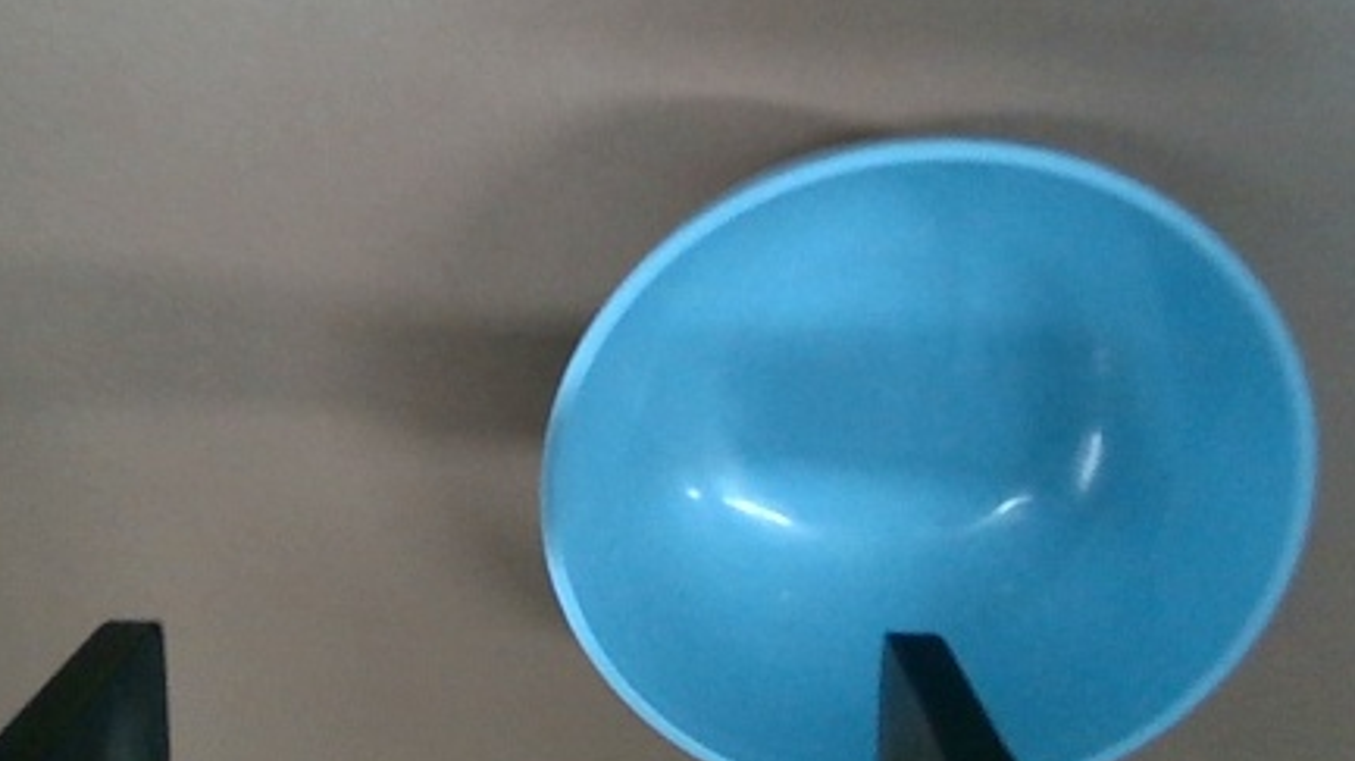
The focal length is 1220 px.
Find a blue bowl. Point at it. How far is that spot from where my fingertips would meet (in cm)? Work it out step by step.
Where the fingertips would meet: pixel (525, 698), depth ≈ 16.4 cm
Blue bowl: pixel (956, 389), depth ≈ 26.3 cm
Forward = object depth - fingertip depth = 26.3 - 16.4 = 9.9 cm
Right of the fingertips ≈ 8.7 cm
Down from the fingertips ≈ -3.0 cm
Straight-line distance = √(forward² + right² + down²) = √(9.9² + 8.7² + (-3.0)²) = 13.5 cm
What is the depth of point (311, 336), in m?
0.272
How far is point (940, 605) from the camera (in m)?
0.266
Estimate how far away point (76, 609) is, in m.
0.298
